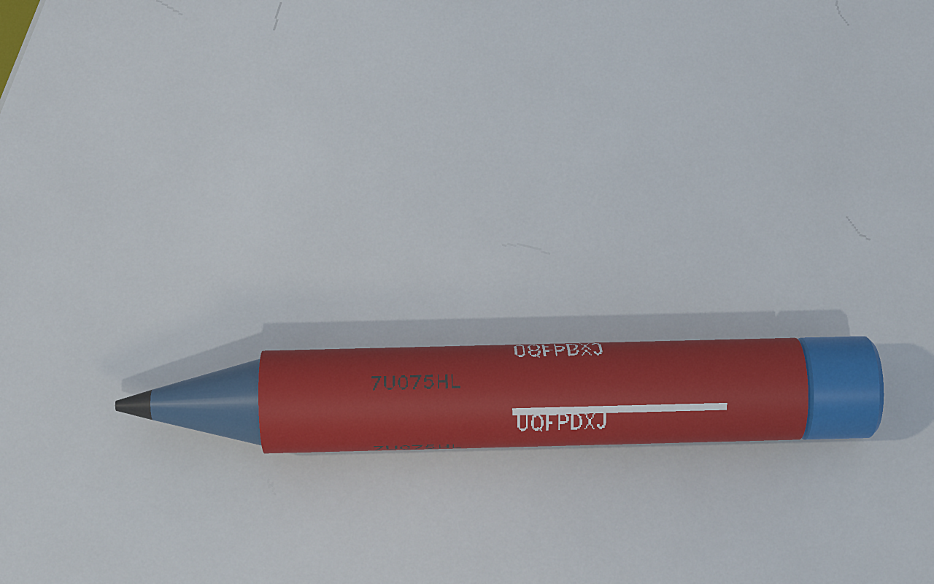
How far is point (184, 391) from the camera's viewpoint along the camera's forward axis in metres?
0.295

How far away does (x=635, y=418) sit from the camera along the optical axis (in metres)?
0.292

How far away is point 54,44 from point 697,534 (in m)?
0.160

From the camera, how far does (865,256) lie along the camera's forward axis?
32.1cm

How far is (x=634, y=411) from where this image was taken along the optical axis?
11.49 inches

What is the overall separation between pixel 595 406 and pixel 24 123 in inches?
5.05

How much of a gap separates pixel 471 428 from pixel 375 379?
0.062ft

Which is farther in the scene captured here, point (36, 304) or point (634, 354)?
point (36, 304)

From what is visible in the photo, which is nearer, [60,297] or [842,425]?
[842,425]

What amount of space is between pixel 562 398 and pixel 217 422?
61mm

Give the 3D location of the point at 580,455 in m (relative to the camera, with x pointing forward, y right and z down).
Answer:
(0.306, 0.021, 0.030)

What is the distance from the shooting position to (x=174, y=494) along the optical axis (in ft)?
0.991

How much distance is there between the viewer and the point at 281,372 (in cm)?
29.2

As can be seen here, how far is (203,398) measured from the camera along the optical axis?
0.964 feet

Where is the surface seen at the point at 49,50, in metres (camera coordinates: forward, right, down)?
(0.336, -0.084, -0.049)

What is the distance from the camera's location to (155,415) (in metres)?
0.296

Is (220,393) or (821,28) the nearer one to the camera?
(220,393)

